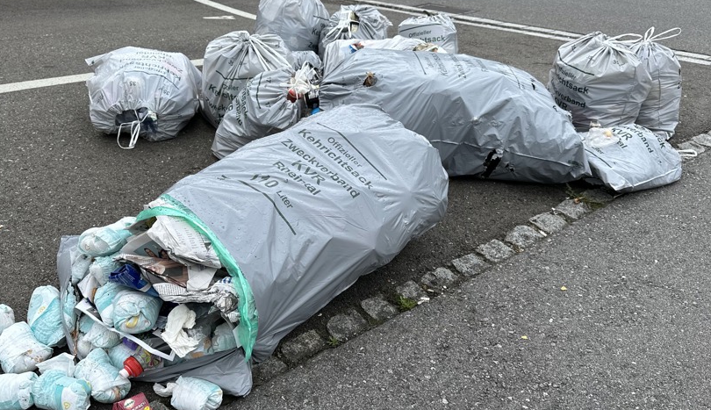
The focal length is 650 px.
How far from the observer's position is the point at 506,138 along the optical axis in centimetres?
354

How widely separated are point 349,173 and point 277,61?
5.24ft

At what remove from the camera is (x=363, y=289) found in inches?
108

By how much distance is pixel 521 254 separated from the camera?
3.09 metres

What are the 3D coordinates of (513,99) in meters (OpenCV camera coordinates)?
(0.85, -0.56, 3.52)

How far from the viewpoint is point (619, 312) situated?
8.82 ft

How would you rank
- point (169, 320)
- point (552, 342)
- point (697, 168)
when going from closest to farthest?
point (169, 320)
point (552, 342)
point (697, 168)

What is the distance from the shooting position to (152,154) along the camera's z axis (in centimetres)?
380

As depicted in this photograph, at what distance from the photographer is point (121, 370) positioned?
2.13 meters

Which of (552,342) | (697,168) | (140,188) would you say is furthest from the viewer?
(697,168)

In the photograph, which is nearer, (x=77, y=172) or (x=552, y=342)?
(x=552, y=342)

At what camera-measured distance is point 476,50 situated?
6.18 meters

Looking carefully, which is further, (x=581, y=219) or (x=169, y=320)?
(x=581, y=219)

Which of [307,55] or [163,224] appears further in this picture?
[307,55]

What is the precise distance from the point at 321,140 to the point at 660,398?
1576 millimetres

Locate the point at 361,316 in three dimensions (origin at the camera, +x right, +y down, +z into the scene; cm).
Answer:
(2, 44, 259)

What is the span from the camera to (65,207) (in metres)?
3.15

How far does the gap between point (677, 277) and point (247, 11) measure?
585 cm

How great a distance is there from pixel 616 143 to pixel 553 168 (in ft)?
1.61

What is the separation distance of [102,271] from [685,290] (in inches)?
94.0

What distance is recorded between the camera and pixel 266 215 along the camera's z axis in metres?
2.26

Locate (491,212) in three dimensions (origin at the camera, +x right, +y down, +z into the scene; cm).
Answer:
(71, 4, 344)

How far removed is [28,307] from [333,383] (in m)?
1.21
